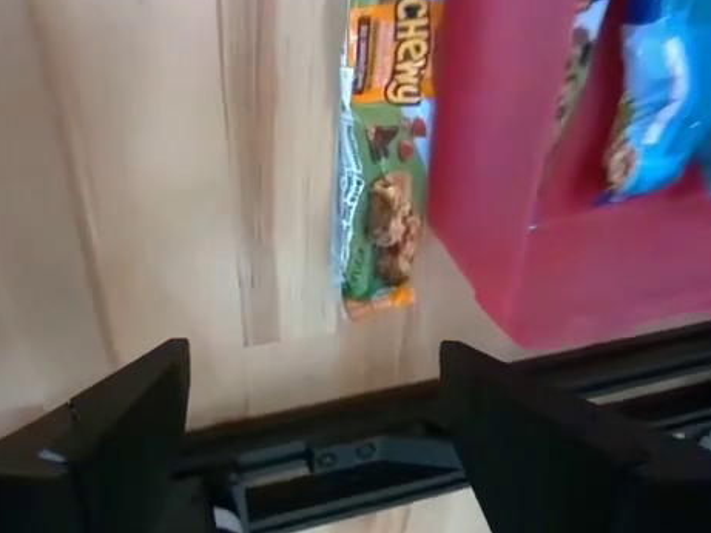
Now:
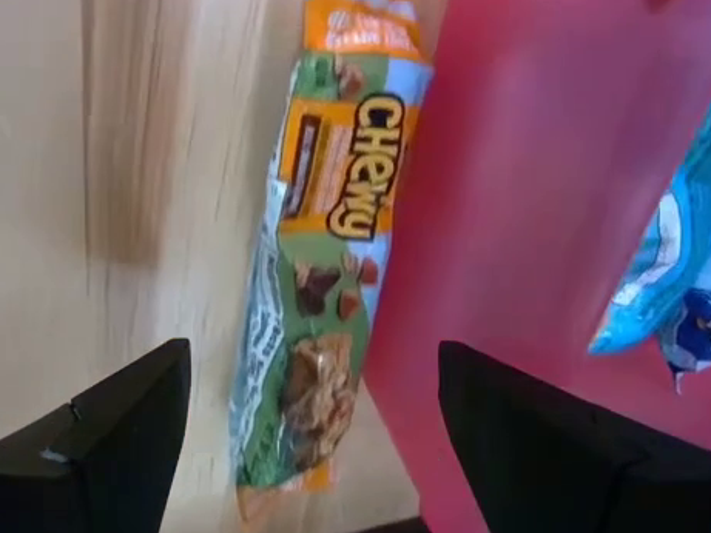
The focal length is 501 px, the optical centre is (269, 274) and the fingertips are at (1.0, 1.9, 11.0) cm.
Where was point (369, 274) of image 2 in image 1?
[419, 129]
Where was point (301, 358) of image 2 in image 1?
[377, 195]
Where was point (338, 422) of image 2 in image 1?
[410, 244]
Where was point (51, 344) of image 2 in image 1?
[209, 206]
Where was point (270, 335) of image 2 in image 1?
[355, 187]
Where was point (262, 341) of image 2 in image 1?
[350, 192]
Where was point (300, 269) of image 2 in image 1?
[369, 128]
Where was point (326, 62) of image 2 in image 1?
out of view
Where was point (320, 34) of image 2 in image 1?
out of view
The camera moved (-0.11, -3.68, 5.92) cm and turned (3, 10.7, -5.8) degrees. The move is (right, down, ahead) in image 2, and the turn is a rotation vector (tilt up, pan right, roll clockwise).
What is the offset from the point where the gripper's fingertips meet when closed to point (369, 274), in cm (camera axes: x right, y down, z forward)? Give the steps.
Same point in image 1: (419, 129)
Lens distortion: small
Corrected for the turn = (419, 129) rotated by (-3, -10.7, 5.8) degrees = (332, 172)
Parallax in y = 172 − 274 = -102 px
Pixels from centre = 172 − 274 = -102 px
Depth = (focal length × move down − pixels from centre × move ahead) ÷ parallax = (501 × (-3.68) − (-102) × 5.92) ÷ (-102) = (-1843.68 − (-603.84)) ÷ (-102) = -1239.84 ÷ (-102) = 12.2 cm
Right of the camera = (x − centre x) × depth ÷ focal length = (369 − 269) × 12.2 ÷ 501 = 2.4 cm
Down from the camera = (y − centre y) × depth ÷ focal length = (274 − 274) × 12.2 ÷ 501 = 0.0 cm
From the fingertips = (right, down, depth) − fingertips = (2.4, 0.0, 12.2) − (1.0, 1.9, 11.0) = (1.4, -1.9, 1.2) cm
Between the fingers? no
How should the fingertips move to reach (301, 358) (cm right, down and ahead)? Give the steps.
Same point in image 1: (377, 195)
Lens distortion: small
Corrected for the turn = (377, 195) rotated by (-3, -10.7, 5.8) degrees = (287, 230)
Parallax in y = 230 − 358 = -128 px
Pixels from centre = 230 − 274 = -44 px
Depth = (focal length × move down − pixels from centre × move ahead) ÷ parallax = (501 × (-3.68) − (-44) × 5.92) ÷ (-128) = (-1843.68 − (-260.48)) ÷ (-128) = -1583.2 ÷ (-128) = 12.4 cm
Right of the camera = (x − centre x) × depth ÷ focal length = (301 − 269) × 12.4 ÷ 501 = 0.8 cm
Down from the camera = (y − centre y) × depth ÷ focal length = (358 − 274) × 12.4 ÷ 501 = 2.1 cm
From the fingertips = (right, down, depth) − fingertips = (0.8, 2.1, 12.4) − (1.0, 1.9, 11.0) = (-0.2, 0.2, 1.4) cm
Between the fingers? maybe
